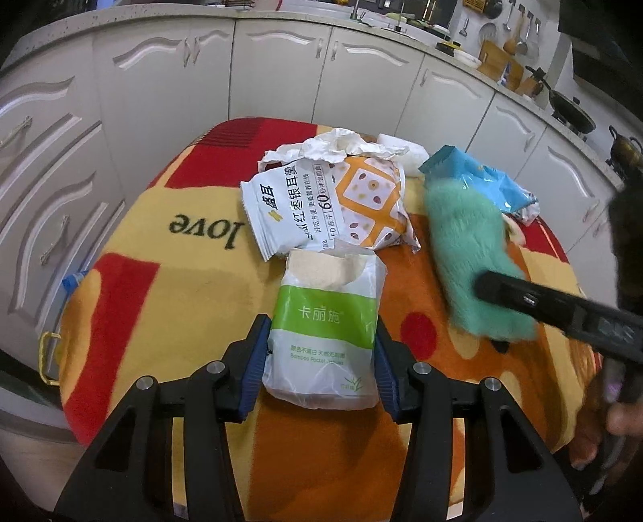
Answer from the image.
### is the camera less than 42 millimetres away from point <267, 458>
nope

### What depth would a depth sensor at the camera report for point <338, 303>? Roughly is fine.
106 millimetres

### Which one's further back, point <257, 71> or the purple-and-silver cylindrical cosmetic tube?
I don't see a purple-and-silver cylindrical cosmetic tube.

